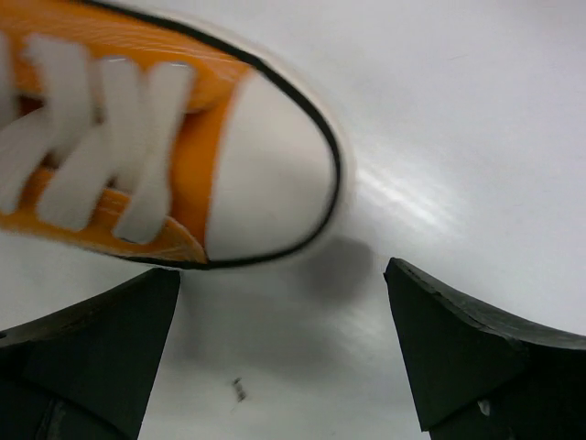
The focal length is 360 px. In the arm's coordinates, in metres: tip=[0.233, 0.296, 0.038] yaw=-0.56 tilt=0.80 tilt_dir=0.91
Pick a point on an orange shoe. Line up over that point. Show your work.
Orange shoe: pixel (251, 183)
Spot straight below the gripper: (280, 264)
Error right in the picture ≈ -0.012 m
Error up in the picture ≈ 0.036 m
Picture right, in the arm's axes = (cos(yaw), sin(yaw)) = (cos(-0.56), sin(-0.56)) = (0.847, -0.531)
Picture up, in the arm's axes = (-sin(yaw), cos(yaw)) = (0.531, 0.847)
Move = error right × picture right + error up × picture up = -0.012 × (0.847, -0.531) + 0.036 × (0.531, 0.847) = (0.009, 0.037) m
Goal = tip + move = (0.233, 0.296) + (0.009, 0.037) = (0.242, 0.333) m
Distance to move = √(0.009² + 0.037²) = 0.038 m
Lined up already (within 0.02 m)? 0.038 ≥ 0.02, so no
